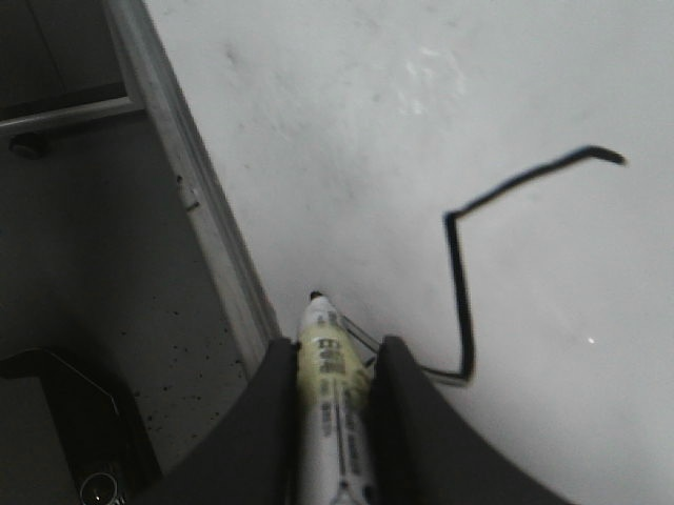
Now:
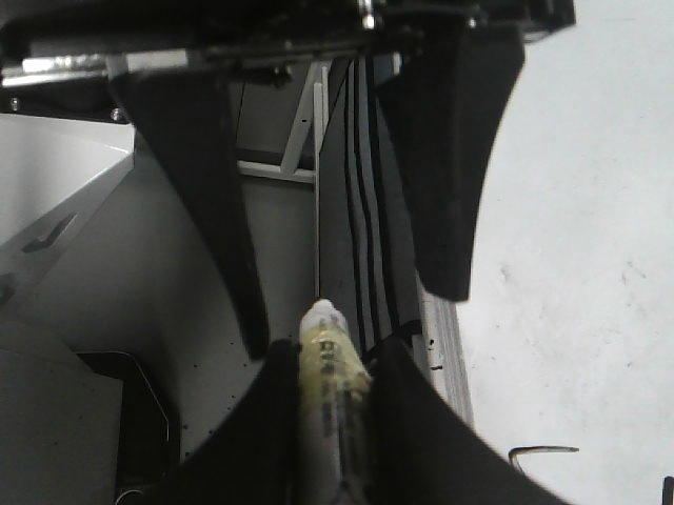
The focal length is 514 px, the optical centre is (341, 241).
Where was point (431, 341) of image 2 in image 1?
[178, 177]
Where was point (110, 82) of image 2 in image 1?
moved
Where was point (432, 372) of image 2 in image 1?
[190, 216]
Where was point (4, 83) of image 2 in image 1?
moved
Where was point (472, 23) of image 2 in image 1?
out of view
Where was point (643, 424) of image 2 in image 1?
[409, 163]
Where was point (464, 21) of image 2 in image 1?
out of view
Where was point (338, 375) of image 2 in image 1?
on the gripper
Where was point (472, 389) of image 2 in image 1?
[234, 213]
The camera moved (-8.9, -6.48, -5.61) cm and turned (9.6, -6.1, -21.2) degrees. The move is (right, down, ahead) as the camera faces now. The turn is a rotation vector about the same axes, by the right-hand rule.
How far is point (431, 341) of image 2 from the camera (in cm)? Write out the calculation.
In image 1: (178, 177)
Lens distortion: small
With the camera's turn undone = (178, 177) rotated by (-9.6, 6.1, 21.2) degrees = (254, 220)
Parallax in x = 254 − 431 = -177 px
Pixels from centre = 254 − 341 = -87 px
Depth = (focal length × move right − pixels from centre × move ahead) ÷ parallax = (514 × (-8.9) − (-87) × (-5.61)) ÷ (-177) = (-4574.6 − 488.07) ÷ (-177) = -5062.67 ÷ (-177) = 28.6 cm
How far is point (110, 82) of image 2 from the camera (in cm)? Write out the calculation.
In image 1: it moved, so can't triangulate
Estimated depth ≈ 12.1 cm
